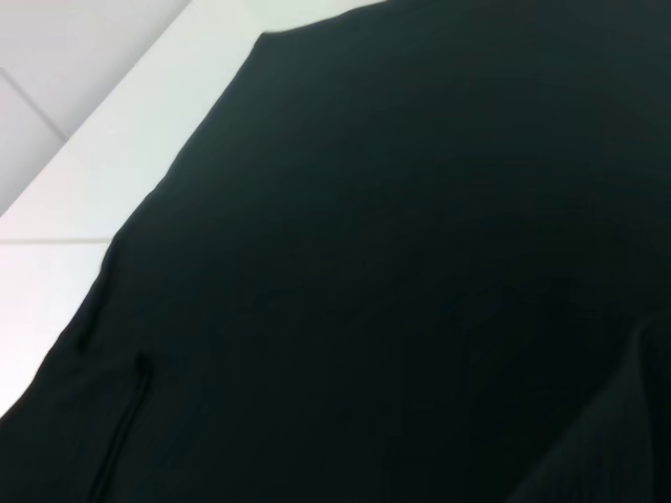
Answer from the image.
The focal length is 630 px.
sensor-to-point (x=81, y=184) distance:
68.6 cm
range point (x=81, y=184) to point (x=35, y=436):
34.1 cm
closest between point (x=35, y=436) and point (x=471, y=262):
Point (x=471, y=262)
